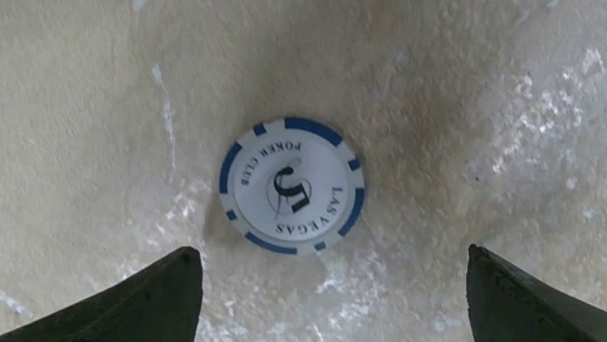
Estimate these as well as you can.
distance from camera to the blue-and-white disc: 14.8 centimetres.
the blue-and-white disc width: 4.0 centimetres.
